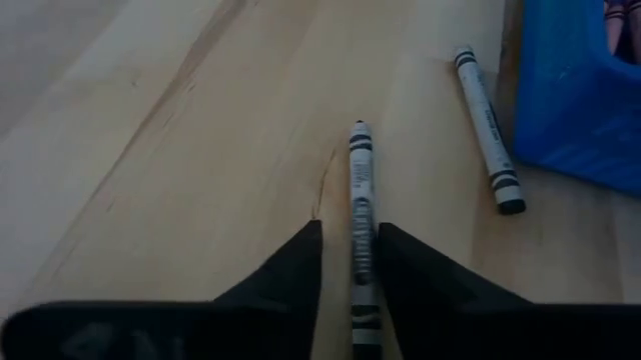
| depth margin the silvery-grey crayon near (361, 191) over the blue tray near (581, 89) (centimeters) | 3 |
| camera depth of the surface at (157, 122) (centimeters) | 12 |
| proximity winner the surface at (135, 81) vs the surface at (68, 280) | surface at (68, 280) |
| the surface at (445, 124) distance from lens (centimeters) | 13 |
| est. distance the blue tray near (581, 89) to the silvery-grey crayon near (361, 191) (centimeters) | 7 |
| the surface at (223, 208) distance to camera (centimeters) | 11 |
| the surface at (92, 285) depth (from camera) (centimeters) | 10 |
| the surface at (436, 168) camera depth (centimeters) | 12 |
